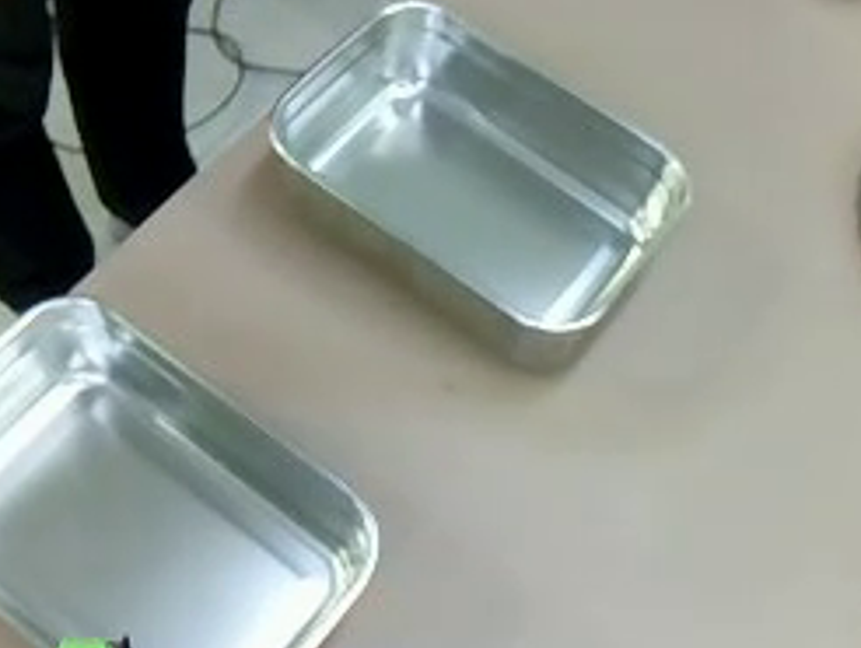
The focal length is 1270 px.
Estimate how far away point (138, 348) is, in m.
0.53
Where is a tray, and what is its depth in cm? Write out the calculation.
Pixel: (82, 478)
Opposite edges: (32, 640), (221, 397)
Span in the image = √((221 − 32)² + (640 − 397)²) = 308 px
Real span ≈ 13.0 cm
Depth = focal length × real span ÷ span in the image = 1270 × 13.0 ÷ 308 = 53.6 cm
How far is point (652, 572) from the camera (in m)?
0.56
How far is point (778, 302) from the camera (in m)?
0.64
